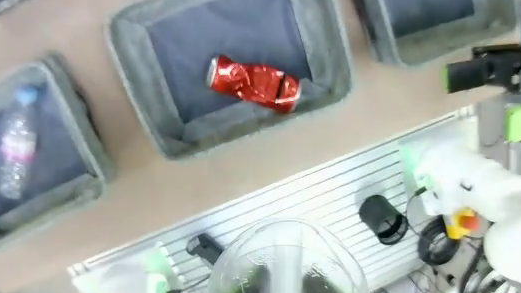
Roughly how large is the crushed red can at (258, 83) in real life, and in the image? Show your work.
Real span ≈ 12.9 cm
Edges: (210, 67), (298, 97)
Span in the image = sqrt((298 - 210)^2 + (97 - 67)^2) = 93 px
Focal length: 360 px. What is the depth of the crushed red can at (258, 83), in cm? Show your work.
Depth = focal length * real span / span in the image = 360 * 12.9 / 93 = 49.9 cm
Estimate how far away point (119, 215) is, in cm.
57.7
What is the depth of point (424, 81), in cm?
63.9
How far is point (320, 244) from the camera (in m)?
0.13
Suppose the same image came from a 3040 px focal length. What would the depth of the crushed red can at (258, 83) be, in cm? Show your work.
Depth = focal length * real span / span in the image = 3040 * 12.9 / 93 = 421.7 cm
